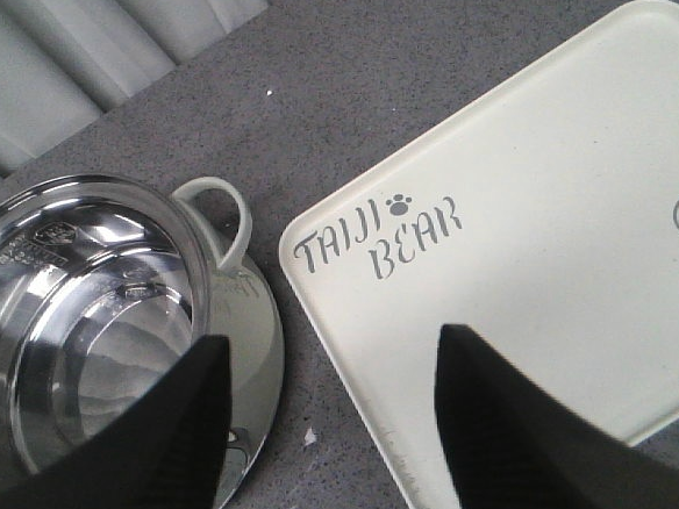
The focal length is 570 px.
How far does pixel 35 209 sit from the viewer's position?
412mm

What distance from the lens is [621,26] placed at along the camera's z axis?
0.464 m

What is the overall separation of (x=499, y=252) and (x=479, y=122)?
0.115 metres

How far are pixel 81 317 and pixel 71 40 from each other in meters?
0.271

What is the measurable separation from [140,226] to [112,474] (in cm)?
36.6

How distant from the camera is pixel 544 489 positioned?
0.070 m

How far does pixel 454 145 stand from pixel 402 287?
12.7 centimetres

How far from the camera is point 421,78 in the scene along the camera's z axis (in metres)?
0.513

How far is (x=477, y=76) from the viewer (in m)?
0.495

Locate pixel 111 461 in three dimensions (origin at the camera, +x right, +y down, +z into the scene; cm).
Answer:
(-2.8, 2.6, 7.3)

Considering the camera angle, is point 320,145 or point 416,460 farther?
point 320,145

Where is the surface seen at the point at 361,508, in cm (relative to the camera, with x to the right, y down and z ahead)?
(1.4, 16.9, 39.8)

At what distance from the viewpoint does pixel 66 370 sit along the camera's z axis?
1.518 ft

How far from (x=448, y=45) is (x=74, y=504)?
520 millimetres

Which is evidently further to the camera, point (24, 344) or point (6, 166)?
point (6, 166)

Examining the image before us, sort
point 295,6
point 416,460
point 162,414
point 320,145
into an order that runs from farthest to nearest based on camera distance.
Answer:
point 295,6
point 320,145
point 416,460
point 162,414

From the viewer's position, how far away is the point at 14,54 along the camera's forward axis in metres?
0.523

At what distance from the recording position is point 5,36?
50.9cm

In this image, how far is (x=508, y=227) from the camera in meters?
0.435

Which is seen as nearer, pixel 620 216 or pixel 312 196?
pixel 620 216

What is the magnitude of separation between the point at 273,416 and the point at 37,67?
1.316 ft

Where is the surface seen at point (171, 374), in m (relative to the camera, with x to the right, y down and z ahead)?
(-0.028, 0.020, 0.097)

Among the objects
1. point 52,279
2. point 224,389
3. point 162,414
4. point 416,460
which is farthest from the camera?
point 52,279
